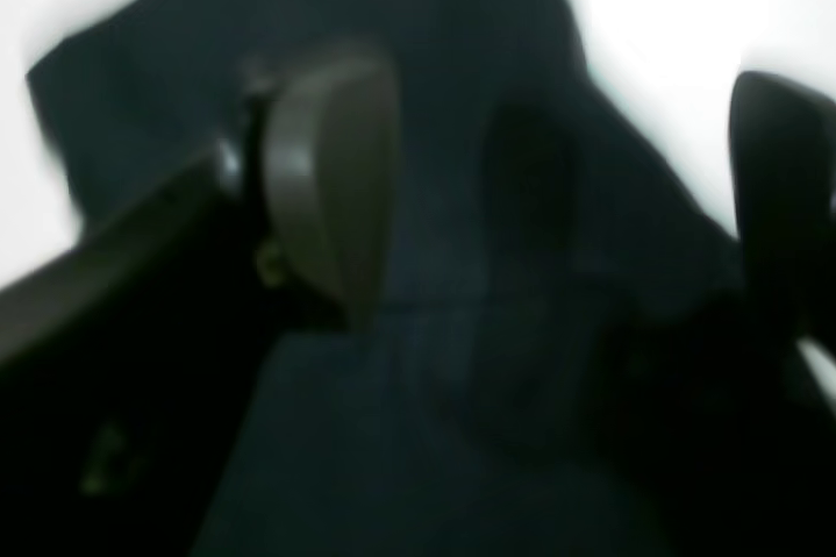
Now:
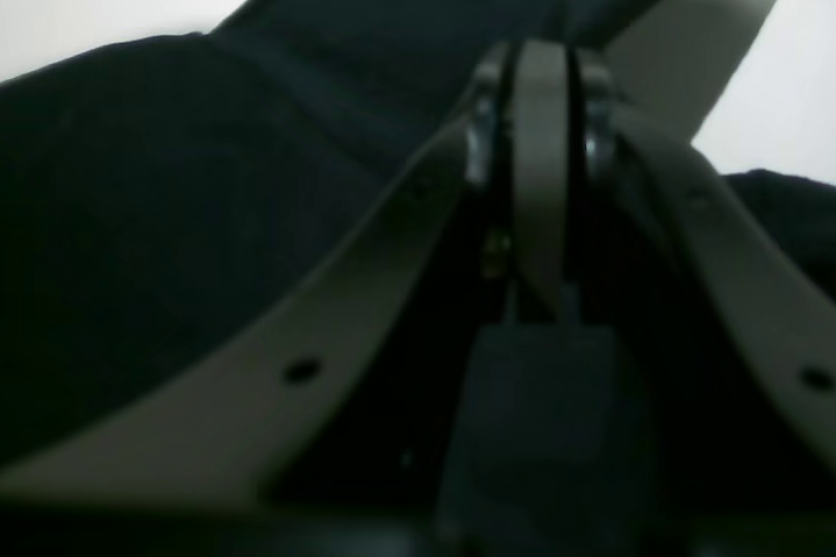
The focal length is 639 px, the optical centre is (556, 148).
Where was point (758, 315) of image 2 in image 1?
on the gripper
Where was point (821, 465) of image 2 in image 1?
on the gripper
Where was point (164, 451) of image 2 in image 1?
on the gripper
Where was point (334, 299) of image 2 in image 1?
on the gripper
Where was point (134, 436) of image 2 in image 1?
on the gripper
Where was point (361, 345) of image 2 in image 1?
on the gripper
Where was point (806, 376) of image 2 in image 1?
on the gripper
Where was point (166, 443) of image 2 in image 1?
on the gripper
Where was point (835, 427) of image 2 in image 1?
on the gripper
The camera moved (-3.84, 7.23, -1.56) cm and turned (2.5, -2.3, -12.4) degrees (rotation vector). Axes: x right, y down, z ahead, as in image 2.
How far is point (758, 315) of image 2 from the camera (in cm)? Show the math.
Match in image 1: it moves with the camera, so can't triangulate
Depth ≈ 6.5 cm
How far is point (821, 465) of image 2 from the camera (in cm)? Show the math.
Match in image 1: it moves with the camera, so can't triangulate
Depth ≈ 4.9 cm
